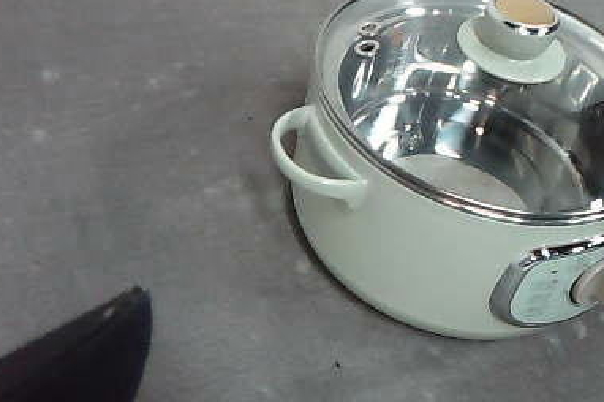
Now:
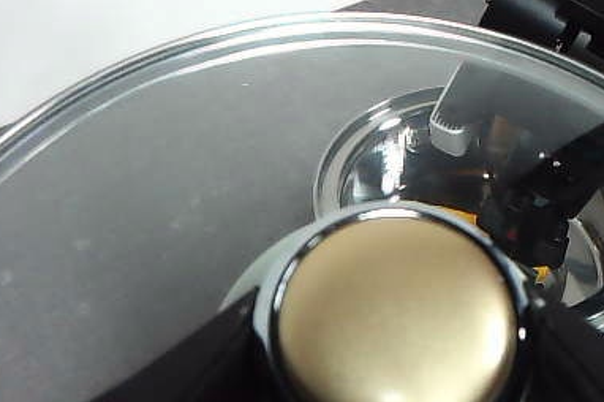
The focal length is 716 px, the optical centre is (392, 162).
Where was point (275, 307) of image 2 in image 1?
moved
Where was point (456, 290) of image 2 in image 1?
moved
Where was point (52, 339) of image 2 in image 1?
out of view
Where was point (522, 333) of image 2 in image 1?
on the gripper
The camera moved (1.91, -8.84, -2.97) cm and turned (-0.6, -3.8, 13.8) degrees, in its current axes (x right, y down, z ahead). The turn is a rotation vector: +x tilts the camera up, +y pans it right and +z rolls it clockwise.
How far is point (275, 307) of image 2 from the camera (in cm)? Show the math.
Match in image 1: it moved, so can't triangulate
Depth by eye ≈ 10.7 cm
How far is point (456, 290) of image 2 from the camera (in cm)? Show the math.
Match in image 1: it moved, so can't triangulate
Depth by eye ≈ 10.8 cm
